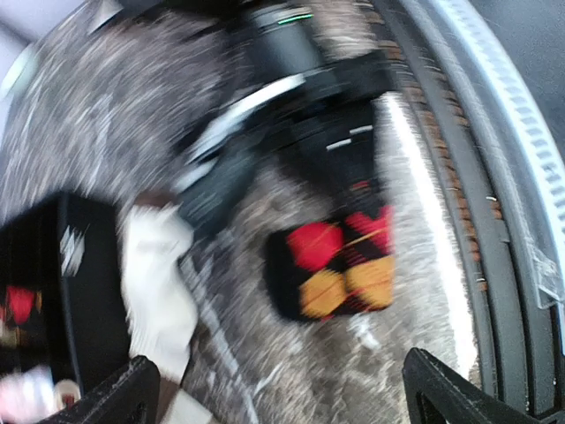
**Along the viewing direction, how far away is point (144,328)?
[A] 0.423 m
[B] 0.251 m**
B

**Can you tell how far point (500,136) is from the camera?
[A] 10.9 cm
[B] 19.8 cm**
B

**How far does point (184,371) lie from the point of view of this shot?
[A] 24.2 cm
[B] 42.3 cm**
A

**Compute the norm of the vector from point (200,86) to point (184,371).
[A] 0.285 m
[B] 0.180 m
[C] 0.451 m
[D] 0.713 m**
A

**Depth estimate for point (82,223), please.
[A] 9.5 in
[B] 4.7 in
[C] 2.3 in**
A

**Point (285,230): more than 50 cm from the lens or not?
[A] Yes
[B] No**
B

